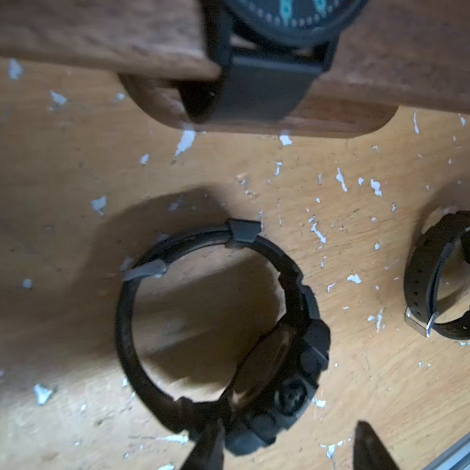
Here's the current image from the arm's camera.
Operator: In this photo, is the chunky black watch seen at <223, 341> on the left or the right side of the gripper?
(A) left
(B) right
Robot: A
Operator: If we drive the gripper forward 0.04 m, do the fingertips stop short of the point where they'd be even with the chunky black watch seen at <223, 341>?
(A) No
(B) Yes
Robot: B
